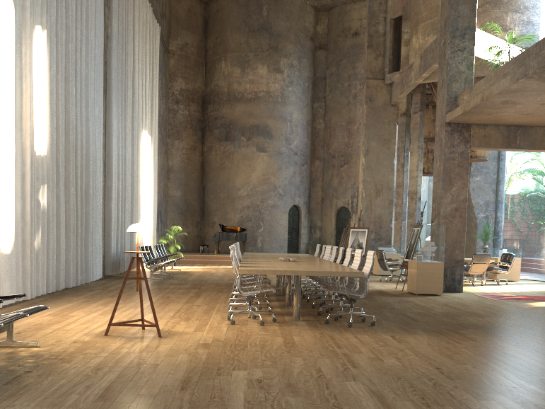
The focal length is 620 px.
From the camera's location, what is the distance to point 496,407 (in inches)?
169

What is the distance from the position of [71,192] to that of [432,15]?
450 inches

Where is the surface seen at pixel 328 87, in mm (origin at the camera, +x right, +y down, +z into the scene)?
(2595, -5338, 29566)

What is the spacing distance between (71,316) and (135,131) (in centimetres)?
1113

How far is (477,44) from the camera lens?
15.6 meters

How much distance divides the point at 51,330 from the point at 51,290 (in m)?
3.70

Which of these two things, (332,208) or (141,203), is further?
(332,208)

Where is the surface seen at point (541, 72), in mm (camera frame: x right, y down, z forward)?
(4216, -2045, 9935)

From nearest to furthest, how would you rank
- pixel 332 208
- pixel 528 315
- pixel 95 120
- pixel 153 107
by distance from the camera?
1. pixel 528 315
2. pixel 95 120
3. pixel 153 107
4. pixel 332 208

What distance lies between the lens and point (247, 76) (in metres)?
27.8

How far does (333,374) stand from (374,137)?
16.7 metres

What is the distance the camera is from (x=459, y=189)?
14230 mm

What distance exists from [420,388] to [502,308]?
22.6 ft

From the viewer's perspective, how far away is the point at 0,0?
887 centimetres

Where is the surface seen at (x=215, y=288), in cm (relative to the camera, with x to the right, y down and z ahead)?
(-125, 185, 1364)

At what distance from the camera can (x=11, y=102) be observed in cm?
932

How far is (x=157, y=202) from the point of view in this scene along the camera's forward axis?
24.8 metres

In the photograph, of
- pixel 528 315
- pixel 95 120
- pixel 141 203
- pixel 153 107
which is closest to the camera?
pixel 528 315

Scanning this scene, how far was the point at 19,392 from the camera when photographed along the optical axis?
444 centimetres

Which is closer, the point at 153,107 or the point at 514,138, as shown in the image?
the point at 514,138

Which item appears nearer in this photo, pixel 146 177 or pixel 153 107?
pixel 146 177

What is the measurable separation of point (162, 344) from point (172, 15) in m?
23.7

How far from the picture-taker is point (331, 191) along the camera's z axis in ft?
94.5
